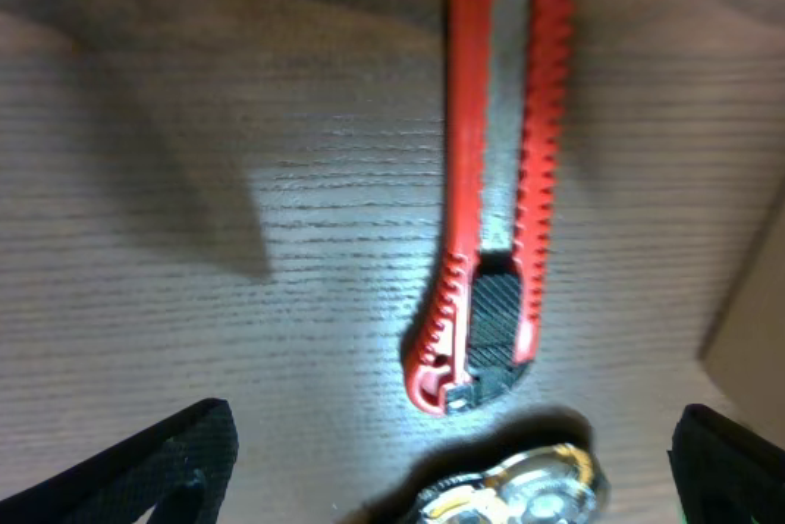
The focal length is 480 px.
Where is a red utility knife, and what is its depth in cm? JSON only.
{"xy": [474, 345], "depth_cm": 13.6}
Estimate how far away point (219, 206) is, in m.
0.112
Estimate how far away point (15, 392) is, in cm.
12.1
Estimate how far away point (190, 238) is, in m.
0.114
